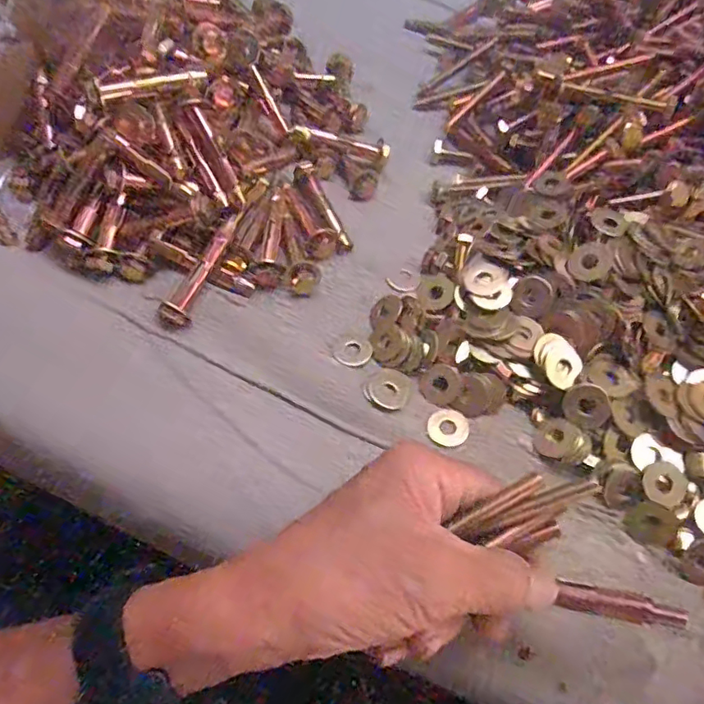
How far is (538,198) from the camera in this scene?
0.320 m

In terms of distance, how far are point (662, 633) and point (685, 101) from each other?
289 mm

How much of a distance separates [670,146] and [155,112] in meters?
0.295

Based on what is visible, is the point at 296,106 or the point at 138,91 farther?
the point at 296,106

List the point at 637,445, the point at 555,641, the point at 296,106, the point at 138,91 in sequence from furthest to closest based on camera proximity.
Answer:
1. the point at 296,106
2. the point at 138,91
3. the point at 637,445
4. the point at 555,641

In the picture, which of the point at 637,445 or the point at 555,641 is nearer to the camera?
the point at 555,641

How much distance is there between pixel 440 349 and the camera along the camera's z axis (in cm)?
28.8

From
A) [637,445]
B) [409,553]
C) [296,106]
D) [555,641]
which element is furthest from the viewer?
[296,106]

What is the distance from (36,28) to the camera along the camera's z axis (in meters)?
0.311

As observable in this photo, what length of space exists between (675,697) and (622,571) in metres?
0.050

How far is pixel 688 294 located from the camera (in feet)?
0.921

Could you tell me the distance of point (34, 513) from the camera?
0.241m

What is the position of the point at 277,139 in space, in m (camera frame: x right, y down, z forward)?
(-0.049, -0.141, 0.363)

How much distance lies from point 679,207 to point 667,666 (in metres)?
0.225

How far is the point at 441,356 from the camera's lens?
288 millimetres

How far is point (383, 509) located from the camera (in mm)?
196

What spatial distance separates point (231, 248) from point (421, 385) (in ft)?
0.428

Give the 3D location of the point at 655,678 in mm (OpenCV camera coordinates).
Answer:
(127, 137, 230)

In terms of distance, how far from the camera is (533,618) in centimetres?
24.0

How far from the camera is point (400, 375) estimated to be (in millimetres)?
291

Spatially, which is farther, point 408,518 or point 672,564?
point 672,564

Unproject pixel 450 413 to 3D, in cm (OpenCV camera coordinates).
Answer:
(5.0, 3.2, 28.2)

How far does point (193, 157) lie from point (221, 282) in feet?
0.243
